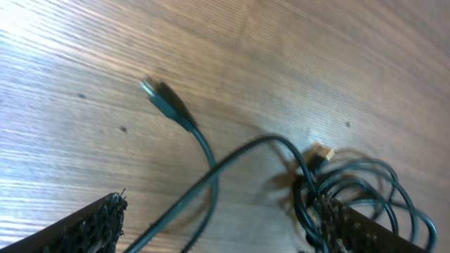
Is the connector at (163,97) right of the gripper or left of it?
left
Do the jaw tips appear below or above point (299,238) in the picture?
above
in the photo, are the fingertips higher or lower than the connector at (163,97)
lower
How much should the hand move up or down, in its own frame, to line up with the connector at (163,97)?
1.6 centimetres up
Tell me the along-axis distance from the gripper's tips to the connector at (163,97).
about 9.6 centimetres
